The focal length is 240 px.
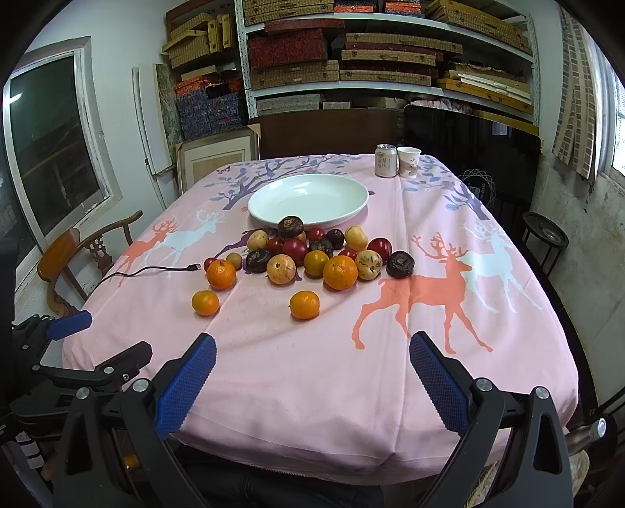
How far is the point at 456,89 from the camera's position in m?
0.90

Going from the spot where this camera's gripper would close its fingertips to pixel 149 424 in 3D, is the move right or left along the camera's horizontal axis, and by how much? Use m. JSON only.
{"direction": "left", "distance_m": 0.049}

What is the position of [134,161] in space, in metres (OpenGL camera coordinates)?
(-1.133, 0.667, -1.093)

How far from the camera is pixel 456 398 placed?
64 mm

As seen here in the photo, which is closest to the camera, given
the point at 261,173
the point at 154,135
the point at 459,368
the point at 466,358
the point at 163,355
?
the point at 459,368

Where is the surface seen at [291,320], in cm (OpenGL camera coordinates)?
(-2.8, -6.7, -30.0)

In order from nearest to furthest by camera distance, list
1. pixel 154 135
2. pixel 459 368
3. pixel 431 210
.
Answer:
pixel 459 368 → pixel 431 210 → pixel 154 135

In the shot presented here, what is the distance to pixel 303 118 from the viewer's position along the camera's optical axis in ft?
4.02

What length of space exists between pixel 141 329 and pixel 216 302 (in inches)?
5.47

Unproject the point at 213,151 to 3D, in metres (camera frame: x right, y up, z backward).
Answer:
(-0.659, 0.758, -1.352)

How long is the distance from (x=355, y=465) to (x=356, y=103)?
1606mm

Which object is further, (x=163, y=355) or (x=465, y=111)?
(x=465, y=111)

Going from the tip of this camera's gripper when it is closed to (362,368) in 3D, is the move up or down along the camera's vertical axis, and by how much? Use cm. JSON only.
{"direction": "down", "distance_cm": 7.0}

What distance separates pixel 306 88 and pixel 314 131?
284 millimetres

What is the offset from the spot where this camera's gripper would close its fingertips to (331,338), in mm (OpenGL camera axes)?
(19, -45, -139)

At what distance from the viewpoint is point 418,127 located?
106.3cm

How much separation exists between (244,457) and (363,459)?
12.0 cm

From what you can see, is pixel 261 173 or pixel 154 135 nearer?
pixel 261 173

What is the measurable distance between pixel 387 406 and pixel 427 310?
0.14m

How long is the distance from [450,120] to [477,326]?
1267mm

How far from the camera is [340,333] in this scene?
272mm

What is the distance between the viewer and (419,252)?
0.37m

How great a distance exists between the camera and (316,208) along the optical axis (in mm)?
503

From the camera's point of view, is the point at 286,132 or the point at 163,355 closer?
the point at 163,355

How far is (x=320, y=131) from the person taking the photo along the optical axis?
1253 millimetres

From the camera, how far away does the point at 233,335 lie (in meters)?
0.28

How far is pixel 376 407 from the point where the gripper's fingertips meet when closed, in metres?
0.13
